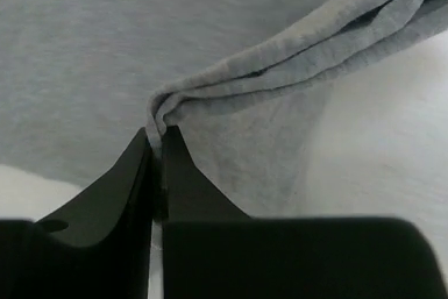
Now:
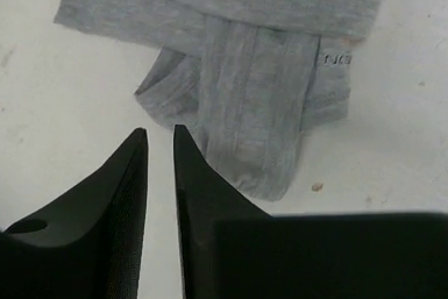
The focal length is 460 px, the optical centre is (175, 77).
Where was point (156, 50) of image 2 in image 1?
hidden
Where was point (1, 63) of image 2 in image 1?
out of view
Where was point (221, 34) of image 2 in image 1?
hidden
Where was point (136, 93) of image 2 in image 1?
hidden
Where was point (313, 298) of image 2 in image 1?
on the gripper
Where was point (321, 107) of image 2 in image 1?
hidden
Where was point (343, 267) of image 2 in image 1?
on the gripper
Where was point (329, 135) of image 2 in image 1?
hidden
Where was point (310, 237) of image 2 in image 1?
on the gripper
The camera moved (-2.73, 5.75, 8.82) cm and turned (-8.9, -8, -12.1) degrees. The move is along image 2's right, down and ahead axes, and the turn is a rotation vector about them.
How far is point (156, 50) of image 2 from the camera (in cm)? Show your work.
In image 1: hidden, so can't triangulate
Depth ≈ 28.7 cm
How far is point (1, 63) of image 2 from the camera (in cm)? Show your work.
In image 1: out of view, so can't triangulate
Depth ≈ 36.3 cm
